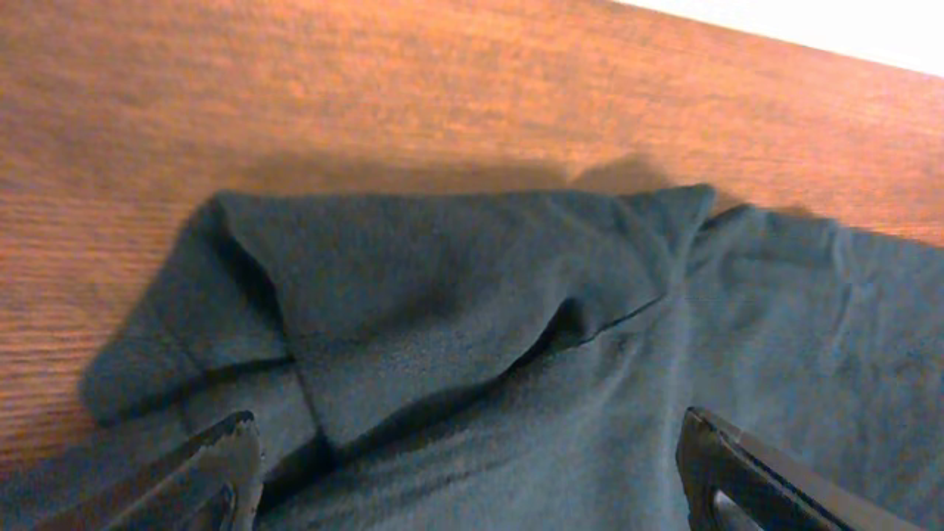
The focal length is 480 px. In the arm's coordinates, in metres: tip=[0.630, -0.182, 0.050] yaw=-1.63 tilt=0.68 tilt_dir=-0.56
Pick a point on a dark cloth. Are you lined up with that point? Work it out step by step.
Dark cloth: at (466, 345)
Going straight down, the gripper lands at: (423, 409)
Gap right in the picture ≈ 0.010 m
Gap up in the picture ≈ 0.017 m
Picture right, in the arm's axes = (cos(yaw), sin(yaw)) = (cos(-1.63), sin(-1.63)) = (-0.059, -0.998)
Picture up, in the arm's axes = (-sin(yaw), cos(yaw)) = (0.998, -0.059)
Move = gap right * picture right + gap up * picture up = 0.010 * (-0.059, -0.998) + 0.017 * (0.998, -0.059) = (0.016, -0.011) m
Target = tip + move = (0.630, -0.182) + (0.016, -0.011) = (0.646, -0.193) m
Length of the move = sqrt(0.016^2 + (-0.011)^2) = 0.019 m
Lined up (within 0.02 m)? 0.019 < 0.02, so yes
